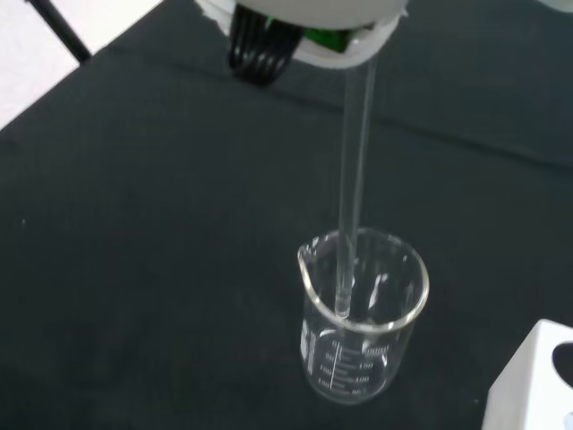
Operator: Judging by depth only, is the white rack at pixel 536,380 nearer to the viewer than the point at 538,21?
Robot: yep
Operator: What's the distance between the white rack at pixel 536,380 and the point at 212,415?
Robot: 187 millimetres or so.
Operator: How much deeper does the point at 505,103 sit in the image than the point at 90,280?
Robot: It's 159 millimetres farther away.
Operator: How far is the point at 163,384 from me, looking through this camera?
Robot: Roughly 353 millimetres from the viewpoint.
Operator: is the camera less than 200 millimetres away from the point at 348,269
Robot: nope
